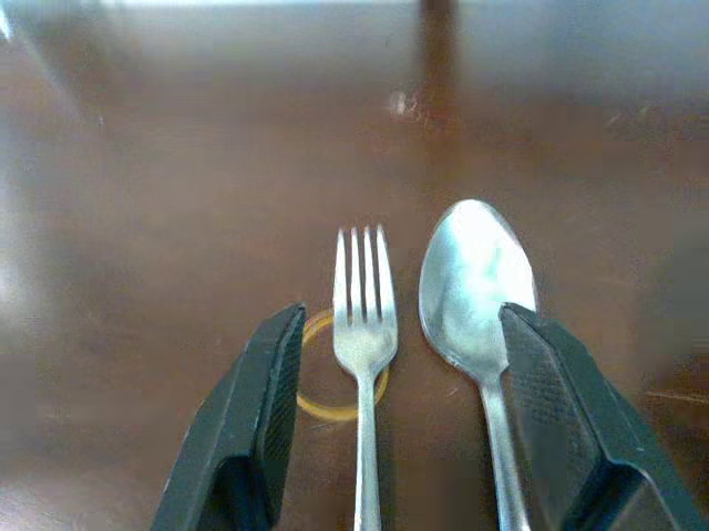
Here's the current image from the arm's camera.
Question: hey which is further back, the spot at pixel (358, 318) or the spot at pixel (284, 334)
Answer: the spot at pixel (358, 318)

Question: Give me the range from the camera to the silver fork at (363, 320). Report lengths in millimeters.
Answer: Estimated at 148mm.

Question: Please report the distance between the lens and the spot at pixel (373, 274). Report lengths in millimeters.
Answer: Somewhere near 161mm.

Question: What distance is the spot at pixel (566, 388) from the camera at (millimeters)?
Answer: 77mm, roughly.

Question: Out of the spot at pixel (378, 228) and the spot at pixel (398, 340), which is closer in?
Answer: The spot at pixel (398, 340), it seems.

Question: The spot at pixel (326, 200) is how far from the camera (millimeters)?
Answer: Maybe 203mm.

